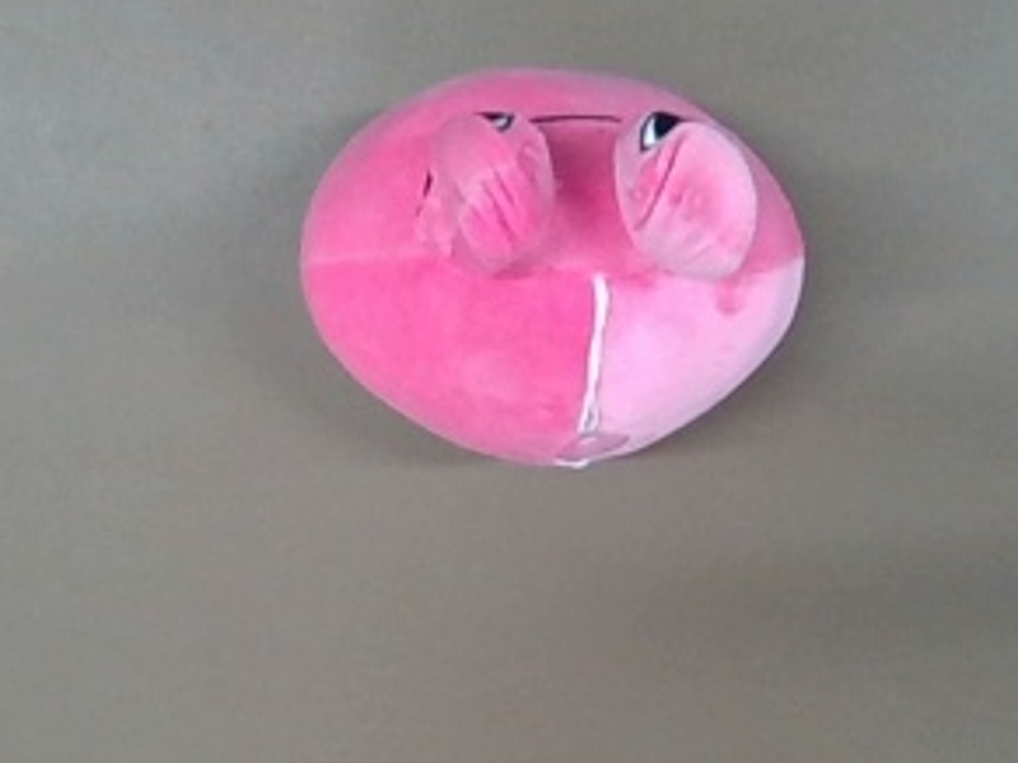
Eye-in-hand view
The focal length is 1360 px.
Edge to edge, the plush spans 16.0 centimetres.
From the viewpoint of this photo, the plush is 46.1 centimetres away.
